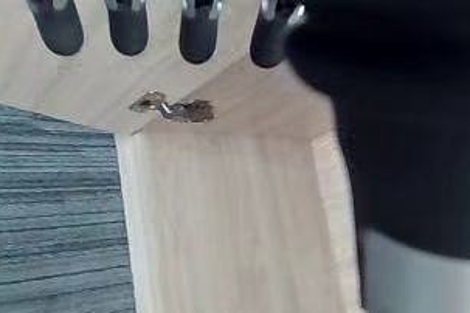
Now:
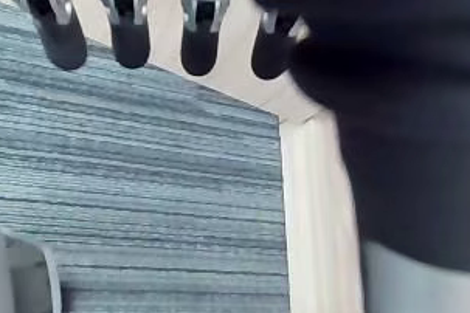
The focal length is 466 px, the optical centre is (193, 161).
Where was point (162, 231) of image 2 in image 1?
[9, 248]
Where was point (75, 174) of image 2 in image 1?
out of view
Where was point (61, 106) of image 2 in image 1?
out of view
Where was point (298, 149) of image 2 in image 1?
[130, 156]
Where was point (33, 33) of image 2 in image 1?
out of view
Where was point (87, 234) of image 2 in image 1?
out of view
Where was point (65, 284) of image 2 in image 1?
out of view
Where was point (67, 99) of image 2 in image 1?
out of view
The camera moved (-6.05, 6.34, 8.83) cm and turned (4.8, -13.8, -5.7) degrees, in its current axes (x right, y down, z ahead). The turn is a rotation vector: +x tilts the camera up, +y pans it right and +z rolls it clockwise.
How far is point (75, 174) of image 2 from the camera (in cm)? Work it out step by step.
Match in image 1: out of view, so can't triangulate
Depth ≈ 49.8 cm
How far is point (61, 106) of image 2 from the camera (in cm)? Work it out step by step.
Match in image 1: out of view, so can't triangulate
Depth ≈ 51.5 cm
